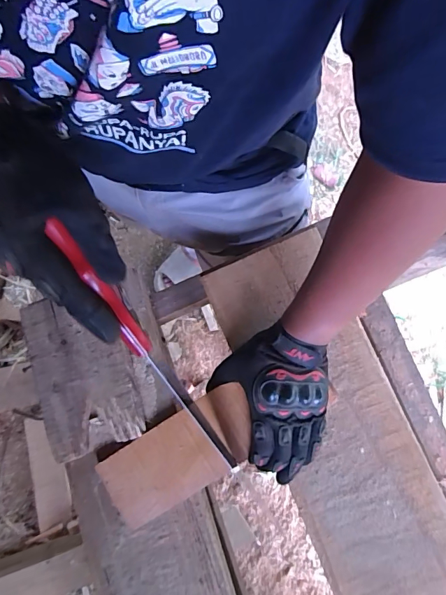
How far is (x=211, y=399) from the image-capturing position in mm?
489

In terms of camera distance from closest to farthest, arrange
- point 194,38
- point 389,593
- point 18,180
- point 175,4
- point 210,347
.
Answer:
point 175,4
point 194,38
point 18,180
point 389,593
point 210,347

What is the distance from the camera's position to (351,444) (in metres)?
0.490

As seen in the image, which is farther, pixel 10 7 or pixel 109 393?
pixel 109 393

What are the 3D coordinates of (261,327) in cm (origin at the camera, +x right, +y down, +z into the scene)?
(5.0, 3.9, 51.2)

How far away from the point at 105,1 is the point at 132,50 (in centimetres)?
2.4

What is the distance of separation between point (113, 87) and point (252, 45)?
88mm

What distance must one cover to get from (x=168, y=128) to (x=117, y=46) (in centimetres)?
8.9

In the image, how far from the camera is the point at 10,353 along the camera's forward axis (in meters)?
1.149

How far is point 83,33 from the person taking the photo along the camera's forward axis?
0.236m

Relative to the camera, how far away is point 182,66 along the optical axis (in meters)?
0.234

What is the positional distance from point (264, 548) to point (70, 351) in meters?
0.910

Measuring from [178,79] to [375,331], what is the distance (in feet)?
1.326

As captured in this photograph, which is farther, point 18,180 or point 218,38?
point 18,180

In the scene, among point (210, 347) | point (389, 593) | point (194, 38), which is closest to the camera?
point (194, 38)

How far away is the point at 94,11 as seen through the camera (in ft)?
0.711

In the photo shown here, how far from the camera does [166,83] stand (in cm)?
25.3

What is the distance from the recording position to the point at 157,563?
482 mm

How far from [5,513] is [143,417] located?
2.933 feet

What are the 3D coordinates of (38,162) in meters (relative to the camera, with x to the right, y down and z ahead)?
(-0.132, -0.096, 0.283)

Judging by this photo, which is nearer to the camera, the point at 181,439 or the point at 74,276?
the point at 74,276

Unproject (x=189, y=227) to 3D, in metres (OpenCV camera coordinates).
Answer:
(-0.050, -0.104, 0.596)

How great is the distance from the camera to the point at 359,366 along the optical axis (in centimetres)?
50.0
